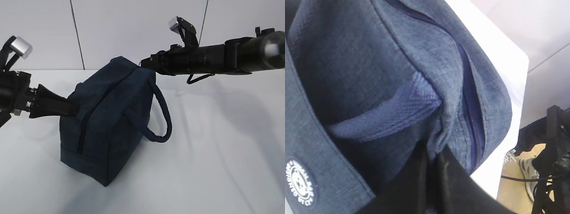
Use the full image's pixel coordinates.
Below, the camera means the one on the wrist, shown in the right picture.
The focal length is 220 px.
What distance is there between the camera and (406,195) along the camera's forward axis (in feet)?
0.231

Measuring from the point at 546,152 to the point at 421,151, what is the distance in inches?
21.51

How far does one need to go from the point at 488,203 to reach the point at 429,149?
0.042m

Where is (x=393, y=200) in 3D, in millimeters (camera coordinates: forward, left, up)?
(67, 10, -31)

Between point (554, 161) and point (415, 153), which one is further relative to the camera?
point (554, 161)

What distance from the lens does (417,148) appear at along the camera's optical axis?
10.6 cm

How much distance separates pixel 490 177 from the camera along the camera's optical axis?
36.8 cm

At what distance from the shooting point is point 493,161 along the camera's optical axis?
396 millimetres

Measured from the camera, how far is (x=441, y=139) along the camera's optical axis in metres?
0.099

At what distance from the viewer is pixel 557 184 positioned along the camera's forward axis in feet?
1.671

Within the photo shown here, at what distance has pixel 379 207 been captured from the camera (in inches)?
2.49

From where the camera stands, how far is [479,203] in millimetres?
66

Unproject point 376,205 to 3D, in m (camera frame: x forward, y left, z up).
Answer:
(0.064, 0.015, -0.031)

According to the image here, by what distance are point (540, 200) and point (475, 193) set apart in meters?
0.573

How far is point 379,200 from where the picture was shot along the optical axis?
6.7cm

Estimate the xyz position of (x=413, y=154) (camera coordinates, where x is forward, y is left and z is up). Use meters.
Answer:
(0.100, 0.007, -0.025)

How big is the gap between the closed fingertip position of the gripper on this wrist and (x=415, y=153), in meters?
0.023

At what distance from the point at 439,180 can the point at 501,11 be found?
760mm

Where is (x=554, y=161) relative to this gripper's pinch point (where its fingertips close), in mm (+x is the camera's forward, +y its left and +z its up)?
(403, -297, -113)

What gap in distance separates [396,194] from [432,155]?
0.032 metres
